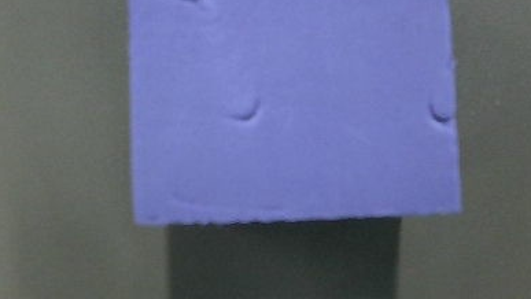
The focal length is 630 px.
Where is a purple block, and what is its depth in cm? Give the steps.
Position in the image: (294, 61)
Opposite edges: (130, 66), (451, 55)
Apparent size = sqrt((451 - 130)^2 + (66 - 55)^2) = 321 px
True size: about 6.0 cm
Distance = focal length * true size / apparent size = 630 * 6.0 / 321 = 11.8 cm
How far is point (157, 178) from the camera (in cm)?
11.8
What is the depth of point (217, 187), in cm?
11.7
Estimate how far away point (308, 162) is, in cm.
11.7
